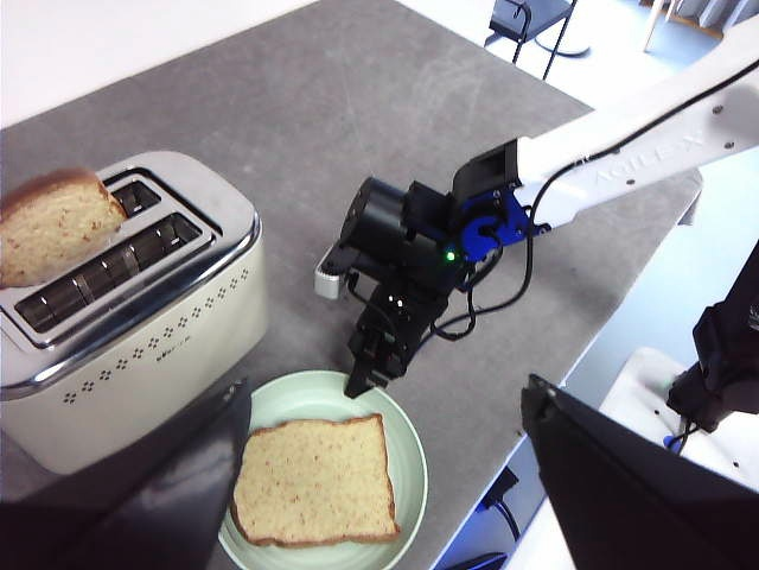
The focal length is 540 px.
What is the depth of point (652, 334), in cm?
174.8
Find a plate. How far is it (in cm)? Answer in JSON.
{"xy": [408, 458], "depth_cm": 52.0}
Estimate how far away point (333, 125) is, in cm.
84.2
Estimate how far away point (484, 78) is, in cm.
97.3
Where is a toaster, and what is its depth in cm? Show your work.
Pixel: (142, 346)
Edges: (22, 447), (234, 186)
Size in pixels = √((234 − 22)² + (447 − 186)²) = 336 px
Real size ≈ 26.5 cm
Depth = focal length × real size ÷ size in pixels = 540 × 26.5 ÷ 336 = 42.6 cm
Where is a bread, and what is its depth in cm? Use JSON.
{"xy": [316, 477], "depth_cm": 49.8}
